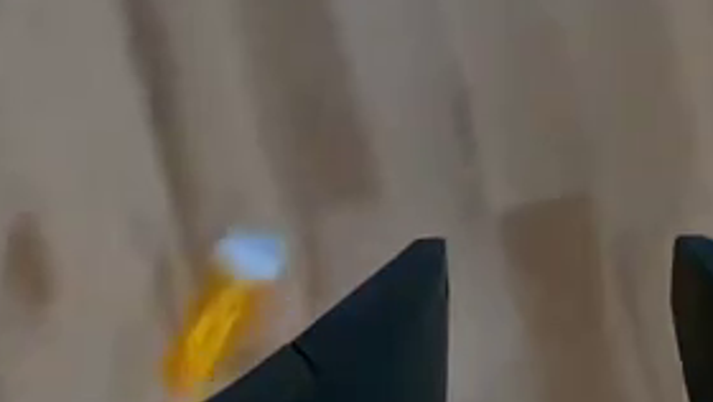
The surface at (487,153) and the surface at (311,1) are 3.8 in apart.
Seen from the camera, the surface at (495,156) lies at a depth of 13.3 in.
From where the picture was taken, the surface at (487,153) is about 13.4 in away.
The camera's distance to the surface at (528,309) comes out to 13.6 in.
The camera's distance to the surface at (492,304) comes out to 13.6 in.
